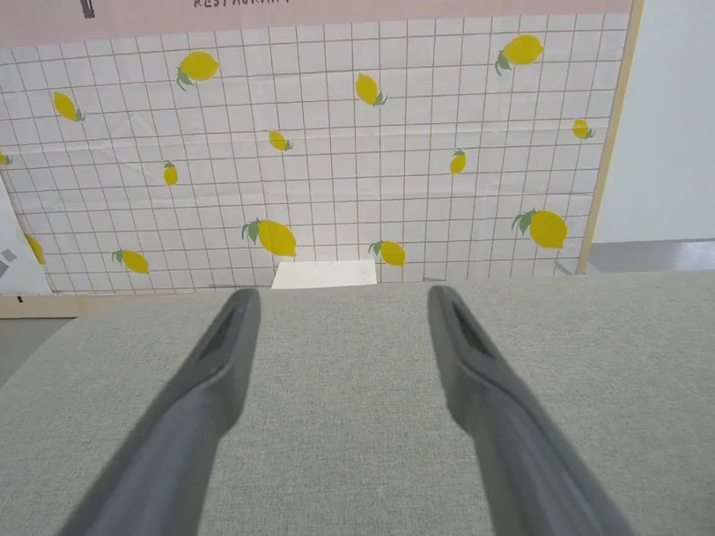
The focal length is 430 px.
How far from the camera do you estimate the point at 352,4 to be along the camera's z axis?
736 millimetres

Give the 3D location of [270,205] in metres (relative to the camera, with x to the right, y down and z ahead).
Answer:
(-0.183, -0.133, 0.898)

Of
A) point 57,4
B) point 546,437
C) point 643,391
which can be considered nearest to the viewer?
point 546,437

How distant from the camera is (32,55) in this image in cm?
74.4

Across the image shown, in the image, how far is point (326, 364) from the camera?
328 mm

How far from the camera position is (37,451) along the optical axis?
0.272m

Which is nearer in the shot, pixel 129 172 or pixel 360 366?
pixel 360 366

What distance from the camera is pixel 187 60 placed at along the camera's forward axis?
76.3 centimetres

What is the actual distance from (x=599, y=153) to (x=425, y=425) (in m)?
0.800

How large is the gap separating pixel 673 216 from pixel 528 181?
511 millimetres

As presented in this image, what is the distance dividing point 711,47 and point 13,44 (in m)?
1.407

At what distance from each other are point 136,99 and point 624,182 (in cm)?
110.7

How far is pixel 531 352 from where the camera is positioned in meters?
0.332

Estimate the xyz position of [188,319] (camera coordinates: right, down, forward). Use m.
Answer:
(-0.162, 0.049, 0.403)

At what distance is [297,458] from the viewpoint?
0.834 feet

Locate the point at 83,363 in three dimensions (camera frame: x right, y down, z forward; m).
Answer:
(-0.238, 0.083, 0.356)

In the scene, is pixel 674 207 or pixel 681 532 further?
pixel 674 207

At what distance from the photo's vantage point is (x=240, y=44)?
75.5 centimetres

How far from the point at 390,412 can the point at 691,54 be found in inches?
43.70

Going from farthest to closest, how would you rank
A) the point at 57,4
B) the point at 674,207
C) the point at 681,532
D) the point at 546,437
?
1. the point at 674,207
2. the point at 57,4
3. the point at 681,532
4. the point at 546,437

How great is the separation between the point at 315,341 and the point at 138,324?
18.6 cm

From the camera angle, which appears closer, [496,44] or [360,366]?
[360,366]

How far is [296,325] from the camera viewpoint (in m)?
0.380
